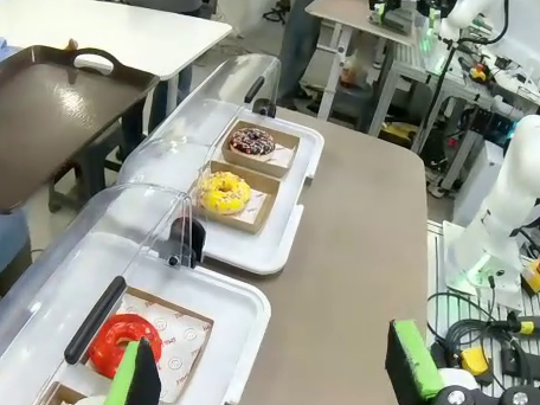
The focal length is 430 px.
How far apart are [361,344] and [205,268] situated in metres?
0.262

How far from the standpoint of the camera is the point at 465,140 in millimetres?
2323

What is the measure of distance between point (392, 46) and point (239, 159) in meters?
1.897

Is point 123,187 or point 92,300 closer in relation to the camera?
point 92,300

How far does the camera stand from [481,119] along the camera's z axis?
227.3 centimetres

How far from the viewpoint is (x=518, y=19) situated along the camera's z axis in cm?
190.4

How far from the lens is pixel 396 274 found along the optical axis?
2.386ft

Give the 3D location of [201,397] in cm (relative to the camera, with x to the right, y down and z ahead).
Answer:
(-8.0, 23.9, 48.5)

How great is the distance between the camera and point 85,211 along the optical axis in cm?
47.6

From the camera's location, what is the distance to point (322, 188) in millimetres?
864

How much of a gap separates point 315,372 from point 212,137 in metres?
0.358

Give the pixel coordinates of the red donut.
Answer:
[122, 345]

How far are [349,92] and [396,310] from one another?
2.110m

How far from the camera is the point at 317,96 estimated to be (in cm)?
293.7

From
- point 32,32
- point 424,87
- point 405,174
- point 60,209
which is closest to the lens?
point 405,174

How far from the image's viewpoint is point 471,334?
826 mm

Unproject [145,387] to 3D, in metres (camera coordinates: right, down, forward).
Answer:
(-0.037, 0.057, 0.119)

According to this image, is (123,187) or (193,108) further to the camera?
(193,108)
